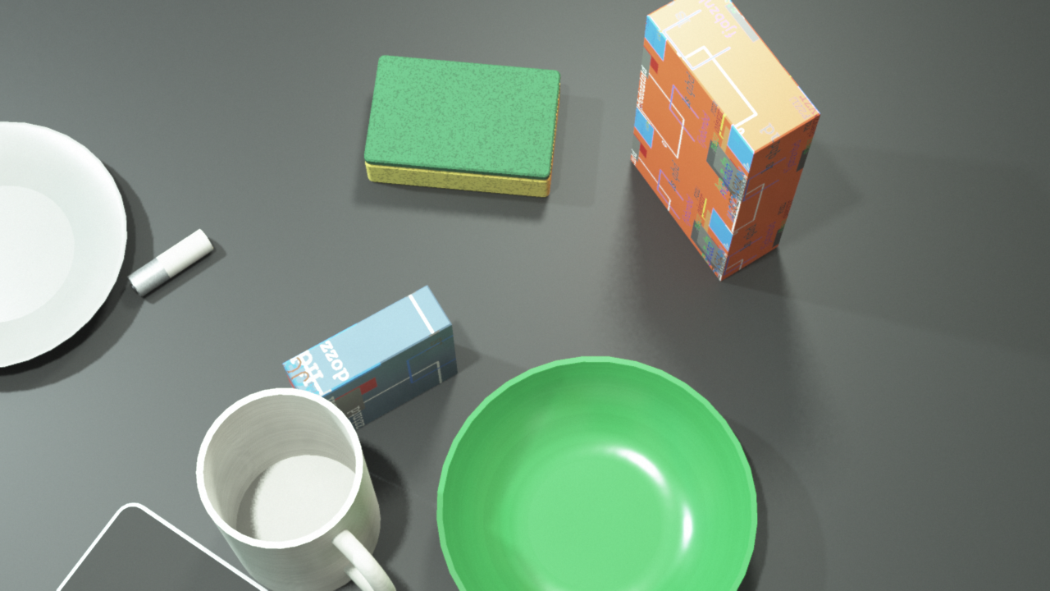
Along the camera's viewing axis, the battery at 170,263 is 101 cm out.
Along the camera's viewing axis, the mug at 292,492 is 97 cm out.
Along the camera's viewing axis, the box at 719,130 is 89 cm out.
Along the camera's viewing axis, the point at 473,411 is 95 cm out.
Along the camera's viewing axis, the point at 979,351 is 100 cm out.
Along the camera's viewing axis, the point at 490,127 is 102 cm out.
